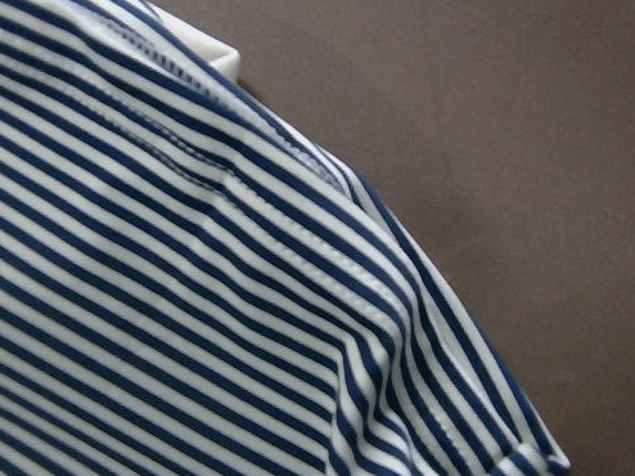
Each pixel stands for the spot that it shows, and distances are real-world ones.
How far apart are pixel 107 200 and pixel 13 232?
2.6 cm

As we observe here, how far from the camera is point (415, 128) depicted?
16.9 cm

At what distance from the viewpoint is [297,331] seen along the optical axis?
0.16 meters

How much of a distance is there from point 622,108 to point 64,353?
167mm

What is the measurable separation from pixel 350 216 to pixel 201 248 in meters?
0.04

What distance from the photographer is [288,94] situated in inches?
6.74

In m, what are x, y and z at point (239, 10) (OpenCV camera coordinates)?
(-0.023, -0.066, 0.174)

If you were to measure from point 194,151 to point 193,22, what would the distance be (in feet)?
0.14

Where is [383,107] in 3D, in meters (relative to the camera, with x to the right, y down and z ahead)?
(0.019, -0.037, 0.170)

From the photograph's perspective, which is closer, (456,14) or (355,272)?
(355,272)

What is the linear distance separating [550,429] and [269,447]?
0.07 m

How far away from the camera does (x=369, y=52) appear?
17.2 cm

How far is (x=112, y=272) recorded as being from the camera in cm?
15.9

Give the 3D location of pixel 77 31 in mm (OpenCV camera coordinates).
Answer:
(-65, -56, 161)

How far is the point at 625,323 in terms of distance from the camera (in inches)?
6.33

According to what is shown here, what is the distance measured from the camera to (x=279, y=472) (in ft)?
0.50

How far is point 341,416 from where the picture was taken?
150 mm

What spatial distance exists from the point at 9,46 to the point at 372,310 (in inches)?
4.83

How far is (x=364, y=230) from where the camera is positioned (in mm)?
153

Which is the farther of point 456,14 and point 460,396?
point 456,14
